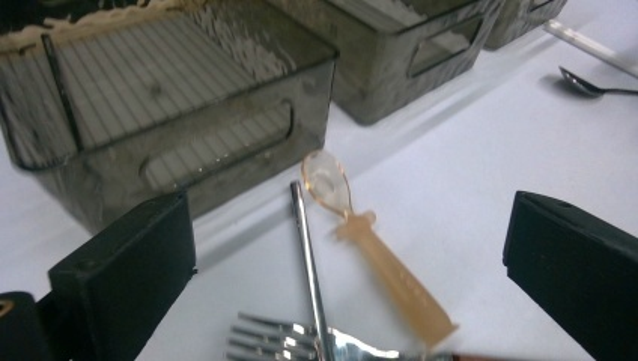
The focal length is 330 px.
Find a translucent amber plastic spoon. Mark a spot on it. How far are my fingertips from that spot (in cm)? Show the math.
Where the fingertips would meet: pixel (347, 202), depth ≈ 11.4 cm
Translucent amber plastic spoon: pixel (423, 313), depth ≈ 15.8 cm
Forward = object depth - fingertip depth = 15.8 - 11.4 = 4.4 cm
Right of the fingertips ≈ 4.1 cm
Down from the fingertips ≈ 5.7 cm
Total distance = sqrt(forward^2 + right^2 + down^2) = sqrt(4.4^2 + 4.1^2 + 5.7^2) = 8.3 cm
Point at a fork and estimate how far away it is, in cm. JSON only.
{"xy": [276, 340], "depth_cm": 15.8}
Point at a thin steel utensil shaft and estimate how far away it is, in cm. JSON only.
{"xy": [295, 187], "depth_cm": 21.2}
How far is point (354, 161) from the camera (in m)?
0.234
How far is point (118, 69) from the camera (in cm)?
28.0
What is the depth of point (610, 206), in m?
0.224
